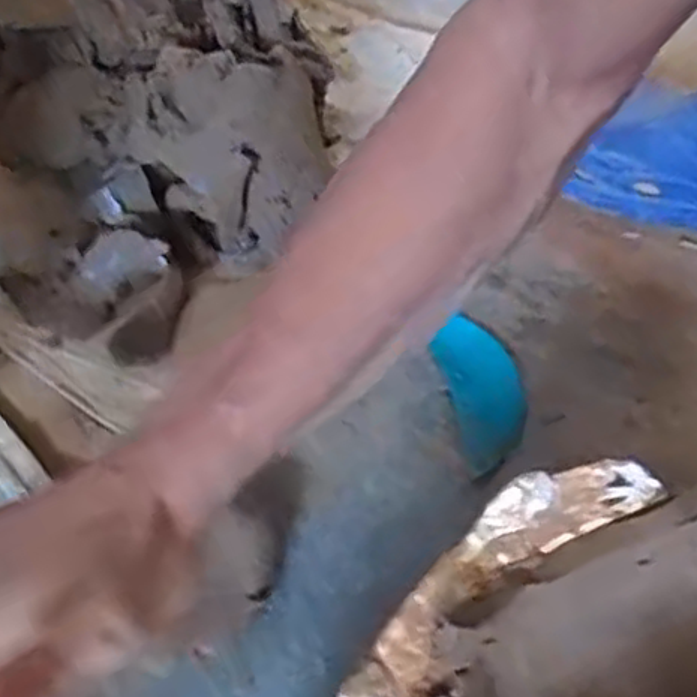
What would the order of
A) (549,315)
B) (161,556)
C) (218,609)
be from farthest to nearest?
(549,315) > (218,609) > (161,556)

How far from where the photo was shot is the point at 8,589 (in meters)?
0.31

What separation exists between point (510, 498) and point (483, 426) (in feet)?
0.45

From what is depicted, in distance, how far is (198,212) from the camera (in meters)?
0.59

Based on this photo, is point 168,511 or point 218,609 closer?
point 168,511

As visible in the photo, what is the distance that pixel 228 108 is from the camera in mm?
522

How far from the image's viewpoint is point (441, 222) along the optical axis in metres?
0.37

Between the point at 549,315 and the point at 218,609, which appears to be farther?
the point at 549,315

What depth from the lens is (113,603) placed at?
0.31 meters

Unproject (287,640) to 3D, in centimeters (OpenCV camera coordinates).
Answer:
(-3.0, 13.9, 43.9)

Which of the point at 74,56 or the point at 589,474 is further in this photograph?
the point at 74,56

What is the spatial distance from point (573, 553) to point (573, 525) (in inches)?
0.46

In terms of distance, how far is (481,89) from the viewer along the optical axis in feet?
1.20

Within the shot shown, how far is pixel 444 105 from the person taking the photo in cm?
37.3

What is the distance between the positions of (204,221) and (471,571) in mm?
312

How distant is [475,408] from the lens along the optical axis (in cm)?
52.9

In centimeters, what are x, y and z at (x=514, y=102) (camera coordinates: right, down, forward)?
(6.7, -10.0, 36.8)

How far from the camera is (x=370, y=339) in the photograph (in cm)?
37.4

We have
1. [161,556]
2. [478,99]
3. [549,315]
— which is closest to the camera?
[161,556]

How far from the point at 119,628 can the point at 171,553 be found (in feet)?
0.12

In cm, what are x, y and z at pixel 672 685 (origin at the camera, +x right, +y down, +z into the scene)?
(13.0, 13.6, 39.2)

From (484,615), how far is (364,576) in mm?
119

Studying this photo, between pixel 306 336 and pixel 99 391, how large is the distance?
8.35 inches
